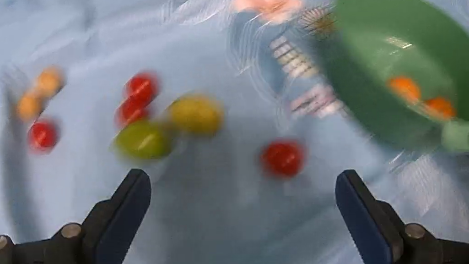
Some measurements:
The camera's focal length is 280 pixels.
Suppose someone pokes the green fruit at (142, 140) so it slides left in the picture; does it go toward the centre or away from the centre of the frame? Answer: Away from the centre
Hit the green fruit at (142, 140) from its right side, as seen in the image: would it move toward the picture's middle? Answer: No
